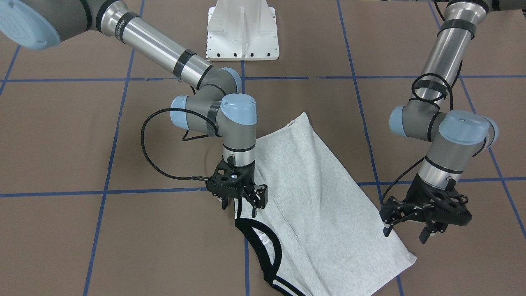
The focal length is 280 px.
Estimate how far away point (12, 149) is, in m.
0.849
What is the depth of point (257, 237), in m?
0.775
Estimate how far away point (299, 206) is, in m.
0.807
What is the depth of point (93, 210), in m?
0.786
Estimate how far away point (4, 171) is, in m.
0.820
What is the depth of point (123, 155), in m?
0.857
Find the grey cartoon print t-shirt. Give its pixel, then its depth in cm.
(326, 241), 77.0 cm
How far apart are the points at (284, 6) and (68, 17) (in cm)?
80.4
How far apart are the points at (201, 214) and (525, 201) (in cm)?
96.1
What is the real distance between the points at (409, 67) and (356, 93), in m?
0.249
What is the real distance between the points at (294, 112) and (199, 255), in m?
0.524
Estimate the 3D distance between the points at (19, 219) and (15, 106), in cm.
38.7
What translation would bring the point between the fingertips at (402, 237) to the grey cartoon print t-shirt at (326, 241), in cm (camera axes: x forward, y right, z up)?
7.4, -17.0, -3.5
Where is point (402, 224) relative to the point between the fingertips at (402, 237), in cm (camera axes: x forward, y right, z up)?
11.4, 5.5, 0.0
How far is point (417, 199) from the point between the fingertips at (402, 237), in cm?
13.5
